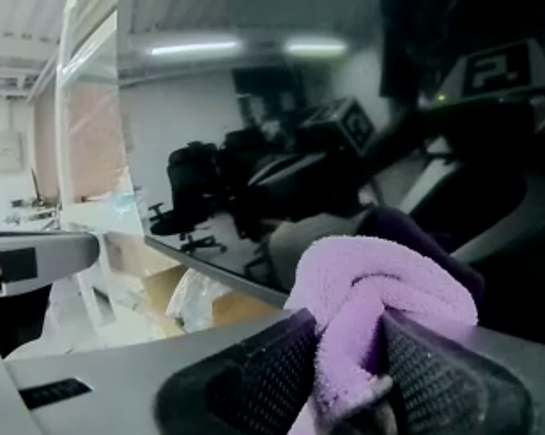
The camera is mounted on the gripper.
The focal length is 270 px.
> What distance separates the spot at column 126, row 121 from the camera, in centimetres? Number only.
35.8
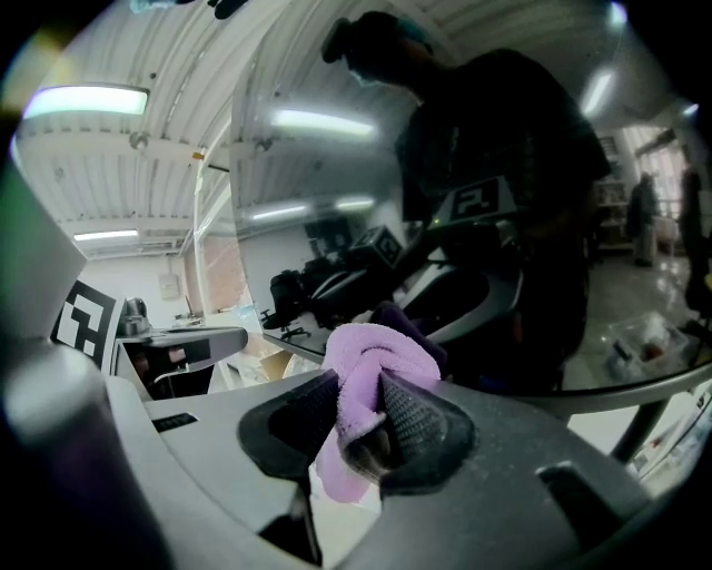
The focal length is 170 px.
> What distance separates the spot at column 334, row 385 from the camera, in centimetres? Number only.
9.1
